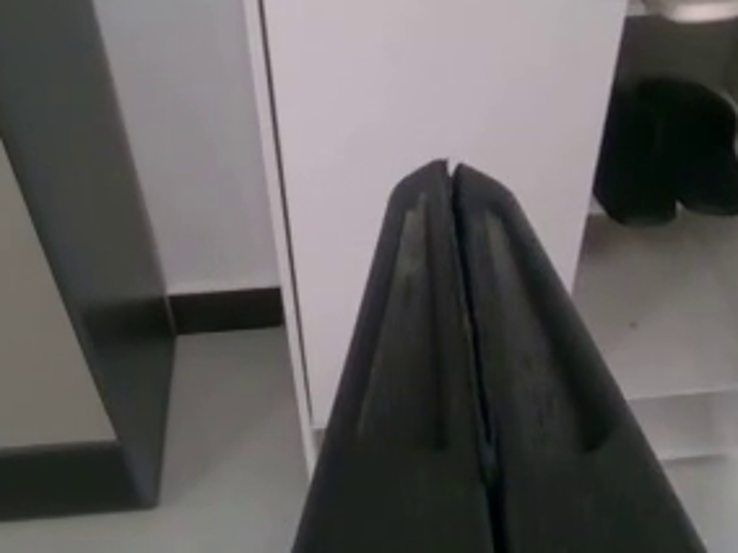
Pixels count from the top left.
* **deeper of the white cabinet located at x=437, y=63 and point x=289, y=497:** point x=289, y=497
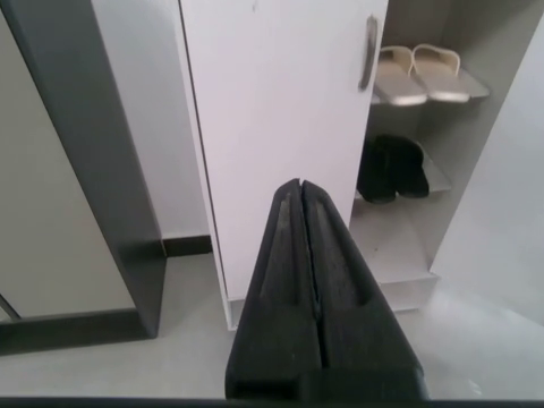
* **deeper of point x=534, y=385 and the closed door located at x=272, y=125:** point x=534, y=385
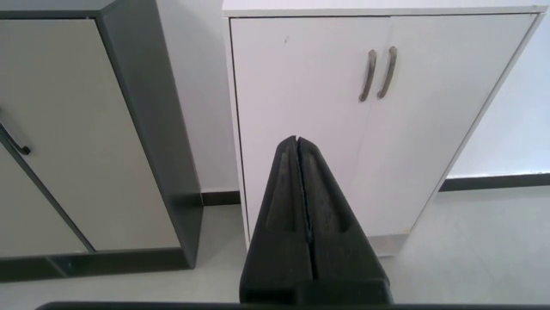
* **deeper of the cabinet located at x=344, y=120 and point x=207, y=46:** point x=207, y=46
